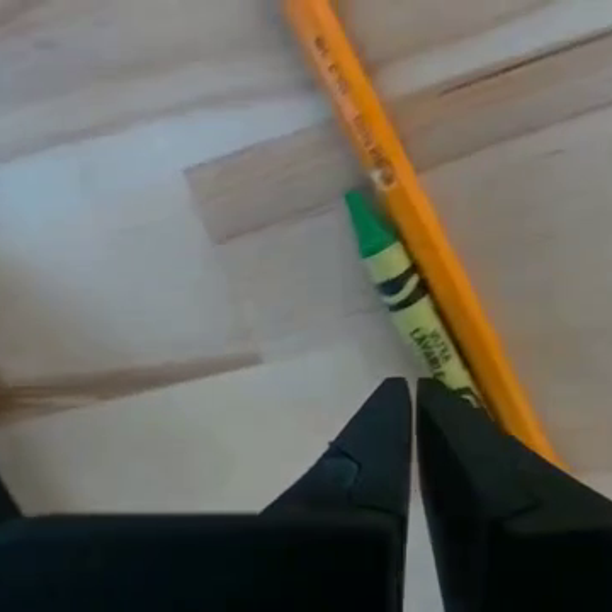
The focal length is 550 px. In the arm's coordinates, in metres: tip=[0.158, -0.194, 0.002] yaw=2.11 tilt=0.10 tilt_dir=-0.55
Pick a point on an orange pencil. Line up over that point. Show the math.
Orange pencil: pixel (318, 28)
Spot straight below the gripper: (417, 385)
Offset right in the image ~ -0.019 m
Offset up in the image ~ 0.068 m
Image right, in the arm's axes = (cos(yaw), sin(yaw)) = (cos(2.11), sin(2.11)) = (-0.513, 0.858)
Image up, in the arm's axes = (-sin(yaw), cos(yaw)) = (-0.858, -0.513)
Move = offset right * image right + offset up * image up = -0.019 * (-0.513, 0.858) + 0.068 * (-0.858, -0.513) = (-0.049, -0.051) m
New position = tip + move = (0.158, -0.194) + (-0.049, -0.051) = (0.109, -0.245) m
Distance to move = sqrt((-0.049)**2 + (-0.051)**2) = 0.071 m
Lined up before moving (within 0.02 m)? 0.071 >= 0.02, so no
